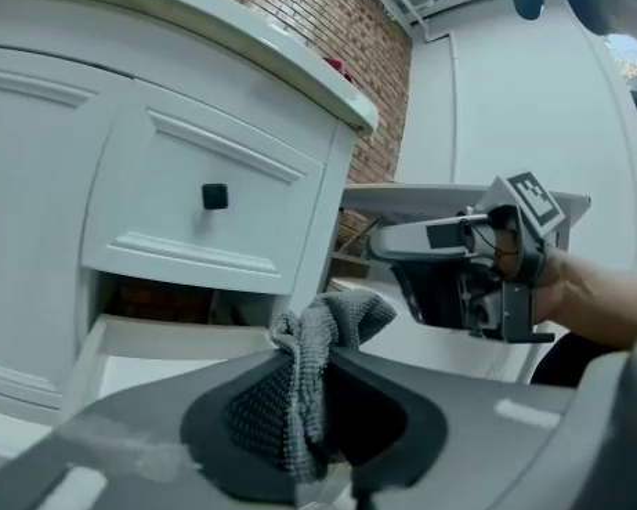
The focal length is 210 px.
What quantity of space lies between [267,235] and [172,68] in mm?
258

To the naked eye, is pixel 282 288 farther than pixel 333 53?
No

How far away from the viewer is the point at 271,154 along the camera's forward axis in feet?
0.874

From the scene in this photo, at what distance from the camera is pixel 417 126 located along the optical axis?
48.18 inches

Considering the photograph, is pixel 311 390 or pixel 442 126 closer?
pixel 311 390

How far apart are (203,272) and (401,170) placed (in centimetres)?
136.7

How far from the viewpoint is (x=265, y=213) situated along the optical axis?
0.287 m

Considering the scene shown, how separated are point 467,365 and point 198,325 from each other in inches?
23.76

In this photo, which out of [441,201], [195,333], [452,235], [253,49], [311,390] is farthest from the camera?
[441,201]

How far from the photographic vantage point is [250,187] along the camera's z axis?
0.264 m

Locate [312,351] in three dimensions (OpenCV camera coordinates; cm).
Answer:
(-0.2, 4.6, 9.6)

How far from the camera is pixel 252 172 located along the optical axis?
0.260 meters

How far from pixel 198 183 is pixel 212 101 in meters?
0.107

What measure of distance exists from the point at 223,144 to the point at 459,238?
0.892ft

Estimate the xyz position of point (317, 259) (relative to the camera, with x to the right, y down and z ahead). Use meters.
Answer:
(-0.002, 0.007, 0.362)

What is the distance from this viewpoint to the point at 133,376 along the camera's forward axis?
19.0cm

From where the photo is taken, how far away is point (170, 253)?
21.3 cm

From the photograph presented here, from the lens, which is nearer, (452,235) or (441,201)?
(452,235)

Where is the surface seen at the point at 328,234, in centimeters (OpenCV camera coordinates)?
(1.7, -3.6, 36.5)

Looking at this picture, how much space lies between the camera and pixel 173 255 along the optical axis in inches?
8.47

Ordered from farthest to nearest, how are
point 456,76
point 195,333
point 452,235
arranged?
point 456,76, point 195,333, point 452,235

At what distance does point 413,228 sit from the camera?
167 millimetres

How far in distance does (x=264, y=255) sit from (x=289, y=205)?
0.084m
